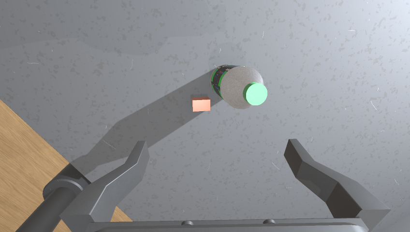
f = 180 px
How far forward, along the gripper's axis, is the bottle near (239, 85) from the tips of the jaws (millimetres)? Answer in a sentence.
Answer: Depth-wise, along the approach, the bottle near (239, 85) lies in front of the fingers by 151 millimetres.
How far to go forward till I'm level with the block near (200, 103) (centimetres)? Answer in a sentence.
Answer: The forward offset of the block near (200, 103) from the gripper's fingertips along the gripper's axis is 24.6 centimetres.
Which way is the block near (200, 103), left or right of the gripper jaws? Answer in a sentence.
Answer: For alignment with the block near (200, 103), the direction of travel is left.
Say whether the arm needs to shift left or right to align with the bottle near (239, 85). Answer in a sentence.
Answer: The lateral correction needed for the bottle near (239, 85) is to the right.
